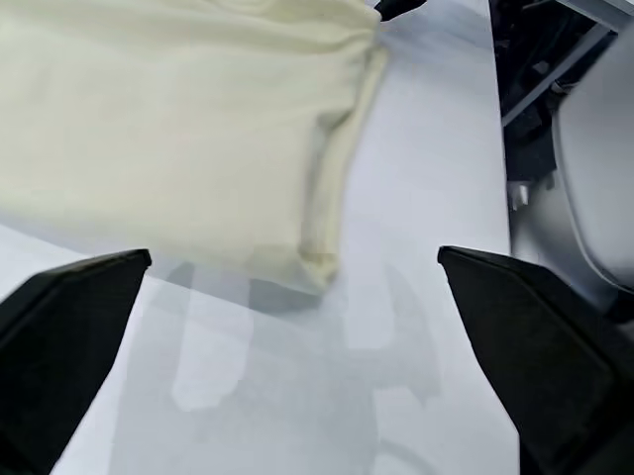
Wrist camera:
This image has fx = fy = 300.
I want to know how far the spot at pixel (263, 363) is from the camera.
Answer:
Roughly 5.3 in from the viewpoint.
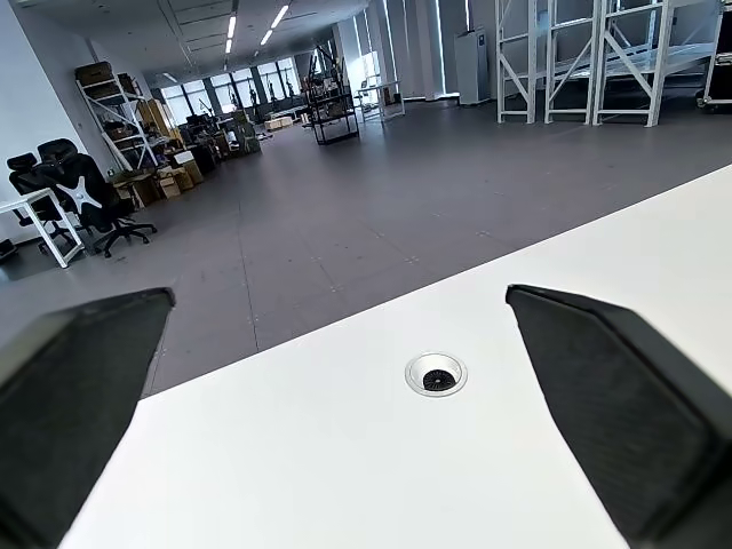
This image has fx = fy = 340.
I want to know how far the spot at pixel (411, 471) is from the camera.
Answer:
Roughly 11.0 in from the viewpoint.
